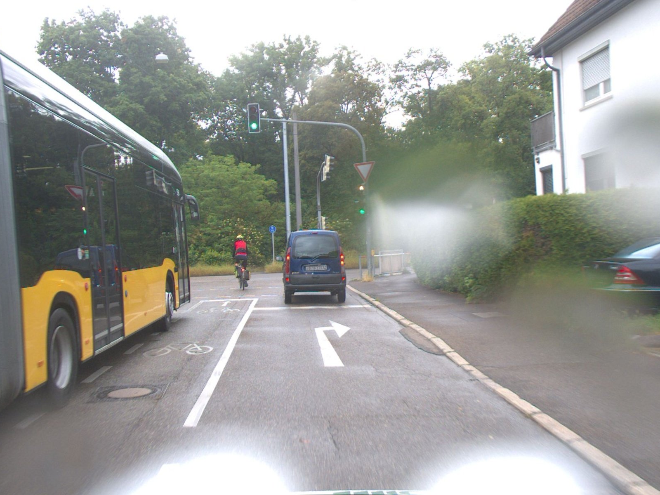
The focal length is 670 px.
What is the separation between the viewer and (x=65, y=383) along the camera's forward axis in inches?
266

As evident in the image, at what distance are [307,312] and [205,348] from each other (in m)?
5.33

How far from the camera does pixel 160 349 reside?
988 cm

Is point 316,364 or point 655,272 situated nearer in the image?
point 316,364

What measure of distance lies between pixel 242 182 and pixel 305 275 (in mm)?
29835

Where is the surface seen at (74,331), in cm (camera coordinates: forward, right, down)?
(716, -270, 84)

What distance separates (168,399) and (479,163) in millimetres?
51476

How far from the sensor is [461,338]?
10108mm

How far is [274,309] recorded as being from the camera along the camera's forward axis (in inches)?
618

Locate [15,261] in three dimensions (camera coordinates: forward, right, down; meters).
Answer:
(5.21, -2.42, 0.10)

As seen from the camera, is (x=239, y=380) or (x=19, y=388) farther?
(x=239, y=380)

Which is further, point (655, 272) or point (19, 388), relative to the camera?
point (655, 272)

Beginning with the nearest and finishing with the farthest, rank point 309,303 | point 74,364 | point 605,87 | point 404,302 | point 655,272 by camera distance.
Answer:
point 74,364
point 655,272
point 404,302
point 309,303
point 605,87

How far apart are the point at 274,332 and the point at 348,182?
132 feet

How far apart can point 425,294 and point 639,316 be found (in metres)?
8.88

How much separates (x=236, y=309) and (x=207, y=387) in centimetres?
880

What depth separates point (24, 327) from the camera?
18.8ft

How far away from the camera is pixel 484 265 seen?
47.2 ft

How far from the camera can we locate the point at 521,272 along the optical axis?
42.2 feet

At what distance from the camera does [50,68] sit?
7176 mm

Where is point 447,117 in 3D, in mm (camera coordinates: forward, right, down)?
(72691, 12885, -13626)

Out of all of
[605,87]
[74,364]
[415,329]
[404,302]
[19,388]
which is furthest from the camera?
[605,87]

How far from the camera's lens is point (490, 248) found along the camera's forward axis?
1389 cm
